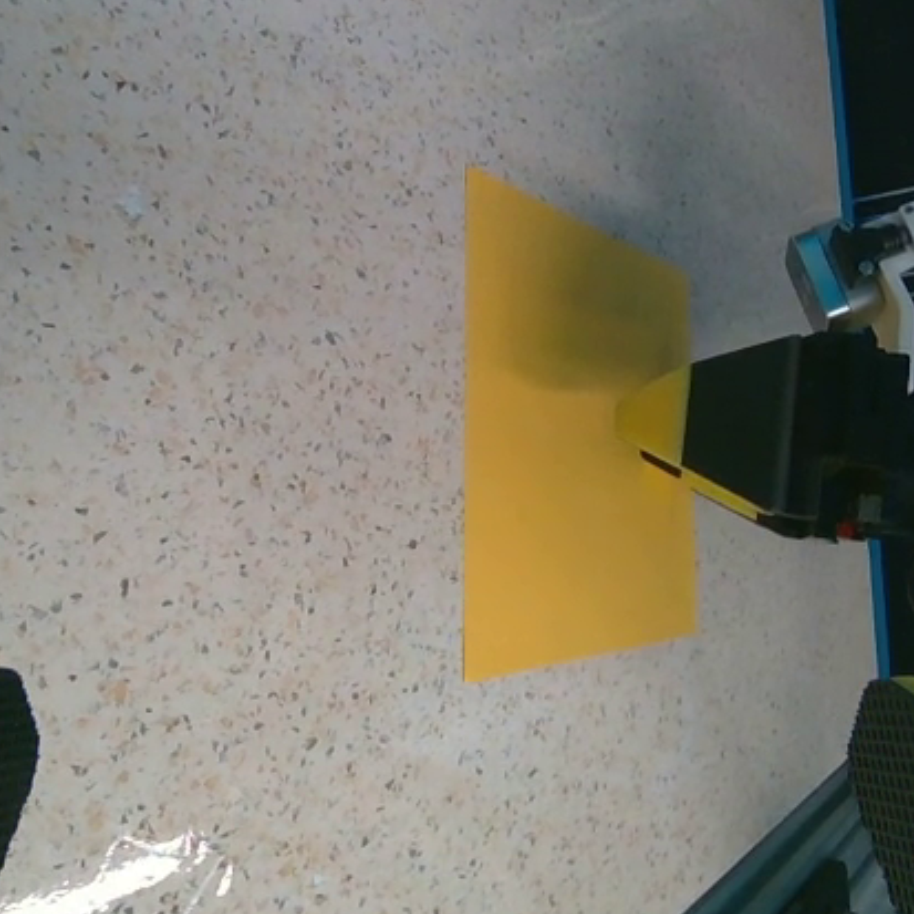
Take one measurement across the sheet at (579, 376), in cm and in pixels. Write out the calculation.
Real span ≈ 18.9 cm
Opposite edges: (579, 222), (579, 658)
Span in the image = 658 - 222 = 436 px
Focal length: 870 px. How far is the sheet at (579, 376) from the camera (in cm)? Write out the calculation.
Distance from the camera = focal length * real span / span in the image = 870 * 18.9 / 436 = 37.7 cm
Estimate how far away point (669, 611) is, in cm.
42.2
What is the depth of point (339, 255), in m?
0.274
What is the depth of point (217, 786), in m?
0.223
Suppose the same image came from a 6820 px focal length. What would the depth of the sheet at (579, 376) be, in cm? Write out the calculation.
Distance from the camera = focal length * real span / span in the image = 6820 * 18.9 / 436 = 295.6 cm
